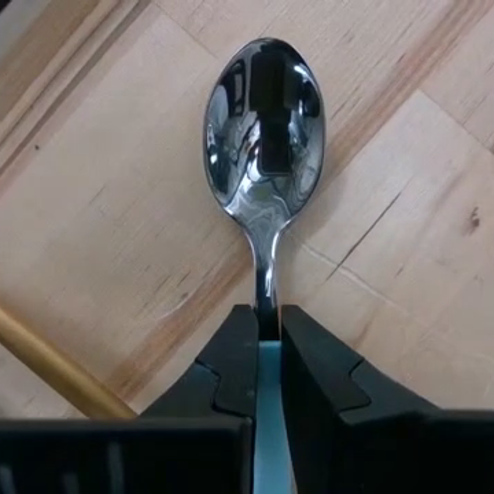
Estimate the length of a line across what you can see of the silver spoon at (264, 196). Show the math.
Actual size: about 6.7 cm
Opposite edges: (264, 39), (264, 339)
Apparent size = 339 - 39 = 300 px
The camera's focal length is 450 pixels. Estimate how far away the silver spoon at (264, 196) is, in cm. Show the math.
Depth = focal length * actual size / apparent size = 450 * 6.7 / 300 = 10.1 cm
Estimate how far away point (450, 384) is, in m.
0.110
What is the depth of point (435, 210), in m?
0.110
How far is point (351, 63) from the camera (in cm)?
11.1
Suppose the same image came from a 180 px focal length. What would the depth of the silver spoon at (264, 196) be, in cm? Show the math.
Depth = focal length * actual size / apparent size = 180 * 6.7 / 300 = 4.0 cm
